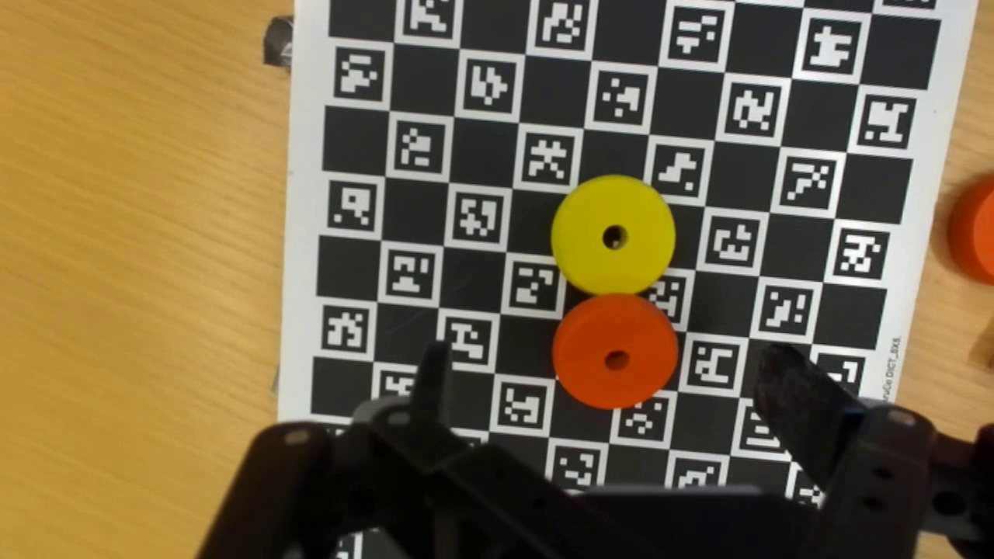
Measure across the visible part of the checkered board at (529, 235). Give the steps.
Actual size ≈ 19.8 cm
Edges: (287, 225), (925, 252)
Size in the image = √((925 - 287)² + (252 - 225)²) = 639 px
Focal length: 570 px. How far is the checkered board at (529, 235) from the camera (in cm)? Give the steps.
Depth = focal length · actual size / size in the image = 570 · 19.8 / 639 = 17.7 cm
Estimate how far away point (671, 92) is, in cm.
17.1
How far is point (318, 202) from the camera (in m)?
0.179
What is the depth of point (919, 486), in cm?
8.9
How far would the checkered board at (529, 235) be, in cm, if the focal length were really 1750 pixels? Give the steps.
Depth = focal length · actual size / size in the image = 1750 · 19.8 / 639 = 54.2 cm
